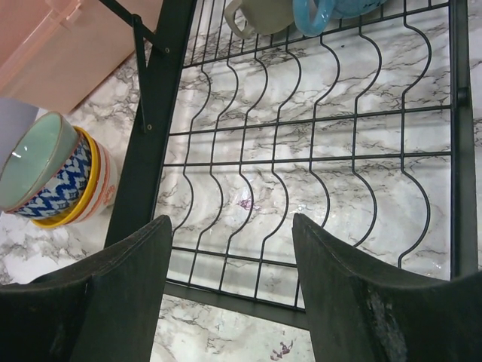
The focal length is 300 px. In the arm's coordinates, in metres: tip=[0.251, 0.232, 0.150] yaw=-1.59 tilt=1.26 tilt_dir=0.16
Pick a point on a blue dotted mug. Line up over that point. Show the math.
Blue dotted mug: at (335, 13)
Spot straight below the gripper: (311, 248)
Gap right in the picture ≈ 0.055 m
Gap up in the picture ≈ 0.190 m
Picture right, in the arm's axes = (cos(yaw), sin(yaw)) = (cos(-1.59), sin(-1.59)) = (-0.019, -1.000)
Picture up, in the arm's axes = (-sin(yaw), cos(yaw)) = (1.000, -0.019)
Move = gap right · picture right + gap up · picture up = 0.055 · (-0.019, -1.000) + 0.190 · (1.000, -0.019) = (0.189, -0.059) m
Target = tip + move = (0.251, 0.232) + (0.189, -0.059) = (0.440, 0.173) m
Distance to move = √(0.189² + (-0.059)²) = 0.198 m
Lined up to begin with (within 0.02 m)? 0.198 ≥ 0.02, so no
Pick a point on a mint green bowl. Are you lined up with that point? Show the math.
Mint green bowl: at (35, 152)
Spot straight below the gripper: (311, 248)
Gap right in the picture ≈ -0.298 m
Gap up in the picture ≈ 0.123 m
Picture right, in the arm's axes = (cos(yaw), sin(yaw)) = (cos(-1.59), sin(-1.59)) = (-0.019, -1.000)
Picture up, in the arm's axes = (-sin(yaw), cos(yaw)) = (1.000, -0.019)
Move = gap right · picture right + gap up · picture up = -0.298 · (-0.019, -1.000) + 0.123 · (1.000, -0.019) = (0.129, 0.296) m
Target = tip + move = (0.251, 0.232) + (0.129, 0.296) = (0.380, 0.528) m
Distance to move = √(0.129² + 0.296²) = 0.323 m
Lined up (within 0.02 m)? 0.323 ≥ 0.02, so no
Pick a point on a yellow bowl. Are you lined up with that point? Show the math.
Yellow bowl: at (62, 219)
Spot straight below the gripper: (311, 248)
Gap right in the picture ≈ -0.257 m
Gap up in the picture ≈ 0.042 m
Picture right, in the arm's axes = (cos(yaw), sin(yaw)) = (cos(-1.59), sin(-1.59)) = (-0.019, -1.000)
Picture up, in the arm's axes = (-sin(yaw), cos(yaw)) = (1.000, -0.019)
Move = gap right · picture right + gap up · picture up = -0.257 · (-0.019, -1.000) + 0.042 · (1.000, -0.019) = (0.047, 0.256) m
Target = tip + move = (0.251, 0.232) + (0.047, 0.256) = (0.298, 0.488) m
Distance to move = √(0.047² + 0.256²) = 0.260 m
Lined up (within 0.02 m)? 0.260 ≥ 0.02, so no
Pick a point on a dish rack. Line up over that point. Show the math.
Dish rack: at (342, 127)
Spot straight below the gripper: (311, 248)
Gap right in the picture ≈ 0.040 m
Gap up in the picture ≈ 0.107 m
Picture right, in the arm's axes = (cos(yaw), sin(yaw)) = (cos(-1.59), sin(-1.59)) = (-0.019, -1.000)
Picture up, in the arm's axes = (-sin(yaw), cos(yaw)) = (1.000, -0.019)
Move = gap right · picture right + gap up · picture up = 0.040 · (-0.019, -1.000) + 0.107 · (1.000, -0.019) = (0.106, -0.042) m
Target = tip + move = (0.251, 0.232) + (0.106, -0.042) = (0.357, 0.190) m
Distance to move = √(0.106² + (-0.042)²) = 0.114 m
Lined up to begin with (within 0.02 m)? 0.114 ≥ 0.02, so no
